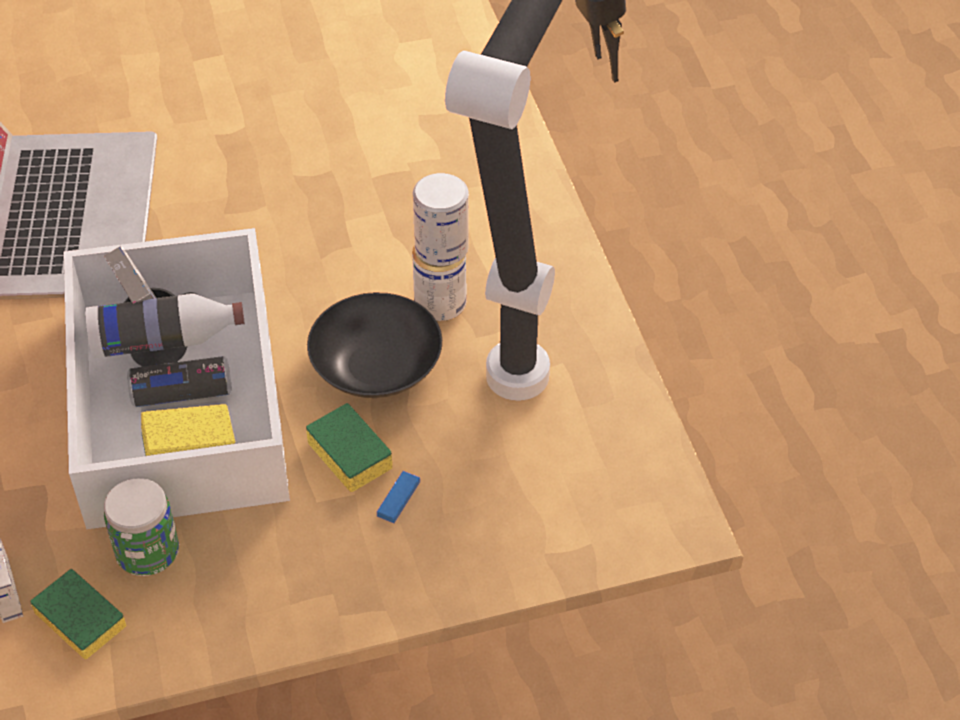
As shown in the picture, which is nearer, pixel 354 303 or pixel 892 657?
pixel 354 303

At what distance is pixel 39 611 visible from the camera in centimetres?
204.7

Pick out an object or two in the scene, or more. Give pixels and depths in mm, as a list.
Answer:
- can (179, 381): 2247 mm
- jar (141, 527): 2030 mm

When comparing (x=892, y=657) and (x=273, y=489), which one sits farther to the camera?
(x=892, y=657)

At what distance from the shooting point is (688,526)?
2.158 metres

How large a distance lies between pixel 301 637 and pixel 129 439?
0.390m

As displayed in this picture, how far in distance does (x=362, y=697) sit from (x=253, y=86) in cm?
102.3

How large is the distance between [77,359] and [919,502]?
161.0 cm

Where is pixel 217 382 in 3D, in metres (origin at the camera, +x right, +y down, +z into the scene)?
(-0.350, 0.030, 2.254)

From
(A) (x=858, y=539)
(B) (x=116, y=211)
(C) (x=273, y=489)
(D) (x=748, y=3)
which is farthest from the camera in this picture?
(D) (x=748, y=3)

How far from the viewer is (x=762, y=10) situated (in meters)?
3.995

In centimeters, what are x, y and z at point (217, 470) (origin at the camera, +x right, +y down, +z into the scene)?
(-32.8, 13.8, 210.9)

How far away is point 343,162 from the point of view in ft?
8.503

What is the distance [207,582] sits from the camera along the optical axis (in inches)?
82.79

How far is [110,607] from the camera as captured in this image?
80.61 inches

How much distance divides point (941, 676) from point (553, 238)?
3.422 ft

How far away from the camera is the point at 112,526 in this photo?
204.2 cm

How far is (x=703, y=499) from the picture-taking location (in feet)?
7.169
